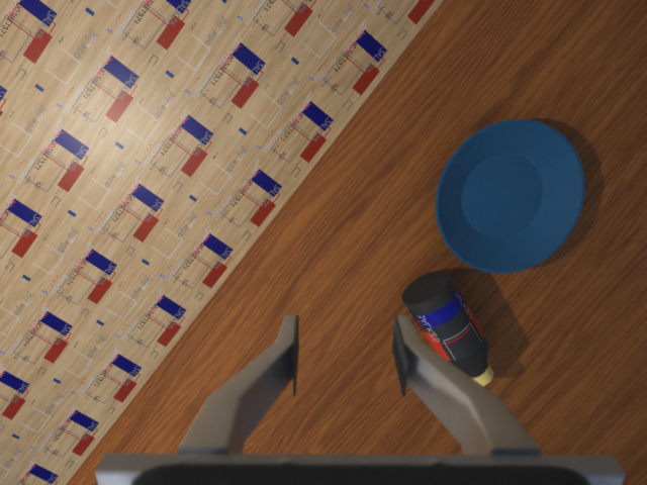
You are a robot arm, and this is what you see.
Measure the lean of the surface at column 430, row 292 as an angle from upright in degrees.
1

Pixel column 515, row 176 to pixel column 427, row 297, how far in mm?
164

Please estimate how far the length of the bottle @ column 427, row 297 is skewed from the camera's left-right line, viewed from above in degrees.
57

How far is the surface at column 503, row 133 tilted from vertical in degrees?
57

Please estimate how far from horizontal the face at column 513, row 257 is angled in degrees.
33

